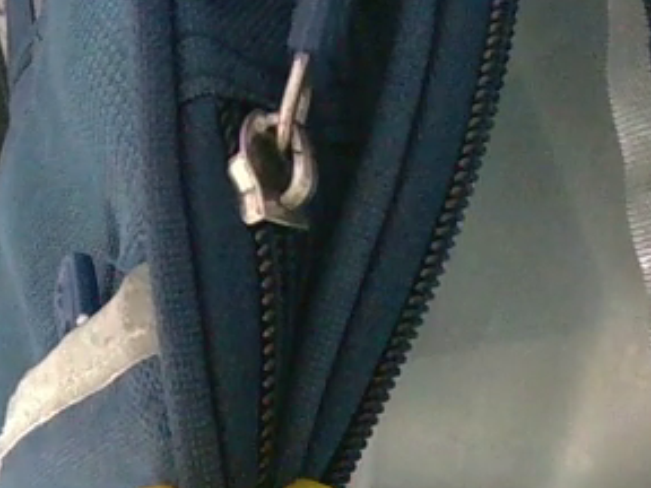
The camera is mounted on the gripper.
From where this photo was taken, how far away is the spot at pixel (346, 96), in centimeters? Approx. 9.7 cm.
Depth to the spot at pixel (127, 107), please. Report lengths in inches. Approx. 3.5 in.
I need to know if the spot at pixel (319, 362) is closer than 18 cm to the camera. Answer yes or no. Yes.
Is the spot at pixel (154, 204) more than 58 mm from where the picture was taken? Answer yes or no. Yes.
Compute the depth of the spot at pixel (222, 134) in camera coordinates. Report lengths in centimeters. Approx. 9.0 cm.
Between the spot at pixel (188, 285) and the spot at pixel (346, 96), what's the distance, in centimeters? Approx. 2.8 cm.
